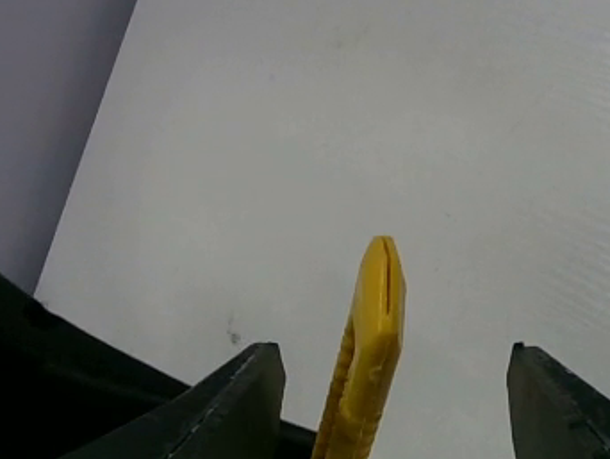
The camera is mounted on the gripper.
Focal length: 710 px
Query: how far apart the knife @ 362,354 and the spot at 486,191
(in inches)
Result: 8.1 inches
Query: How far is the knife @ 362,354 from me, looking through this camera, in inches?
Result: 5.0 inches
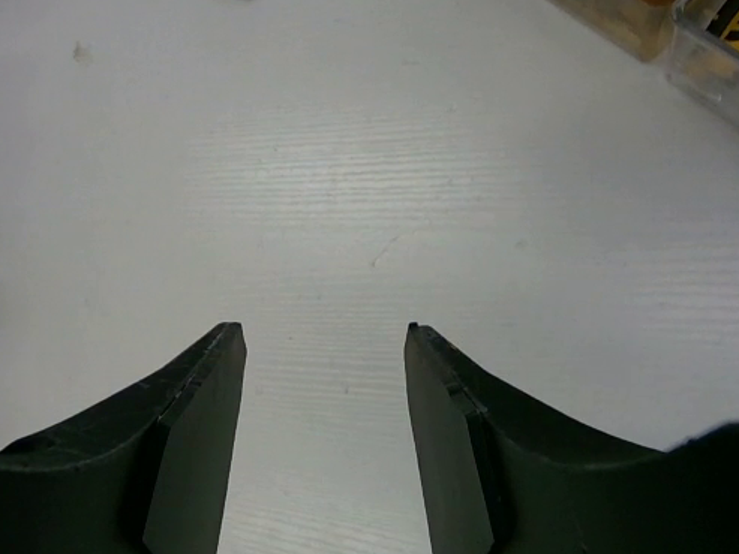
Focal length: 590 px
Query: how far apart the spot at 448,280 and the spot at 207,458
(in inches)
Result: 8.2 inches
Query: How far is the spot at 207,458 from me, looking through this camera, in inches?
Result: 4.2 inches
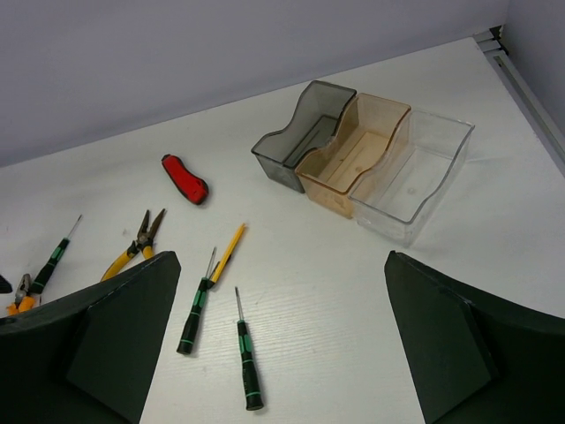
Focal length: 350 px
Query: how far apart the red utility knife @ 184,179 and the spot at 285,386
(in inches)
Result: 13.6 inches
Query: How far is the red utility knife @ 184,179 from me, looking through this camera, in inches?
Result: 22.1 inches
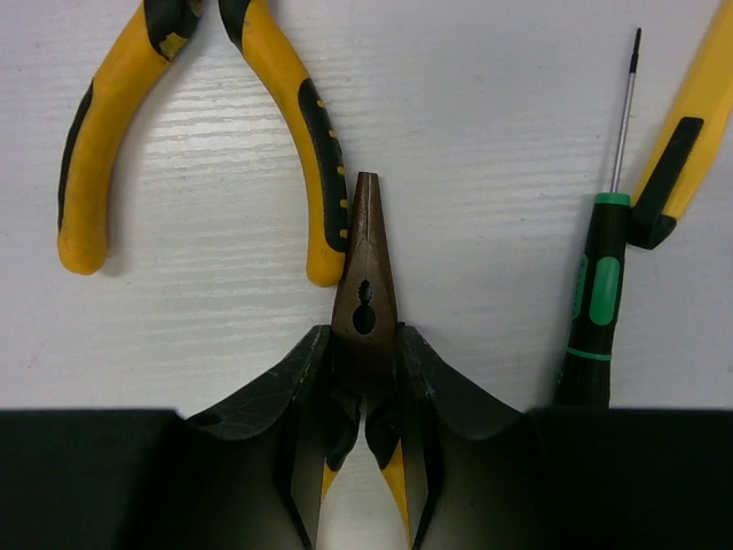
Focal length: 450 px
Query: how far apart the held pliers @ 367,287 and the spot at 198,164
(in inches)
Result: 2.6 inches
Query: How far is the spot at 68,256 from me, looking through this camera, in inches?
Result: 5.5 inches
